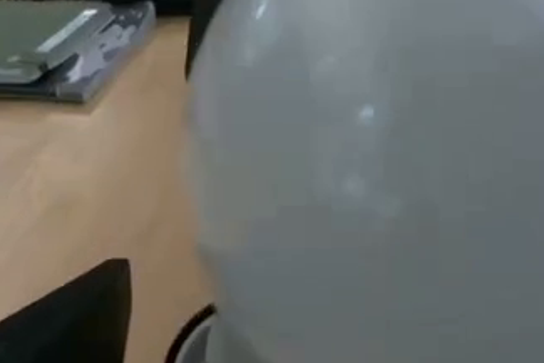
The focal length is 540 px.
Aligning the TCP with the bulb requires a shift to the right.
In the end effector frame, the vertical misalignment between the approach axis and the bulb is 5.3 cm up.
As far as I can tell, the bulb is 5.1 cm from the camera.
